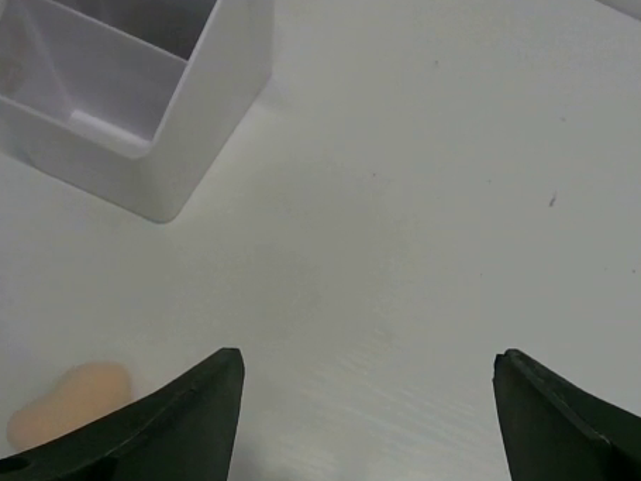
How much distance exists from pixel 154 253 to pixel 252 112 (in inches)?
4.59

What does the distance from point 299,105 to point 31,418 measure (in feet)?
0.80

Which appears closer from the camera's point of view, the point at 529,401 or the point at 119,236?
the point at 529,401

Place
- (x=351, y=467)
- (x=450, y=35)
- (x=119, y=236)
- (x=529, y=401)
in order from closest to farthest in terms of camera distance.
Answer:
(x=529, y=401)
(x=351, y=467)
(x=119, y=236)
(x=450, y=35)

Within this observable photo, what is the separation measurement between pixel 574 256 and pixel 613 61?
0.613 feet

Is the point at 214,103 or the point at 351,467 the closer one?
the point at 351,467

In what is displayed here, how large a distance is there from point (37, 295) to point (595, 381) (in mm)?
323

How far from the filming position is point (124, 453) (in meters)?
0.08

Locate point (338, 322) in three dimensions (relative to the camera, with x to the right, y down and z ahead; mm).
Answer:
(11, 47, 319)

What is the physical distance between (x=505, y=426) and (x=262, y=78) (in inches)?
11.94

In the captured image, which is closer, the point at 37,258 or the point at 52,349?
the point at 52,349

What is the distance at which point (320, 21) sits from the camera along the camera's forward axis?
1.383 feet

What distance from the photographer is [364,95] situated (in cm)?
39.5

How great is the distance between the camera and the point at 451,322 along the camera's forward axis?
0.32 m

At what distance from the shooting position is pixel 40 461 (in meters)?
0.08

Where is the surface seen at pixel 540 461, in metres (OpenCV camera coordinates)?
(0.044, 0.044, 0.104)

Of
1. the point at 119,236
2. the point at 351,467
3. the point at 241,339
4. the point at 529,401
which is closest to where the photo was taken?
the point at 529,401

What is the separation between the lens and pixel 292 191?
35.5 cm

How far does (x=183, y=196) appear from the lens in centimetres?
33.7

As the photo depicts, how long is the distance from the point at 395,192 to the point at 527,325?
11.9cm

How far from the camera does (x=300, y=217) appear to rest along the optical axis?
0.35 m

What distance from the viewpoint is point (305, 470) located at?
28.1 centimetres

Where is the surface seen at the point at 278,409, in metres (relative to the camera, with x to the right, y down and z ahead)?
(-0.022, 0.090, 0.294)
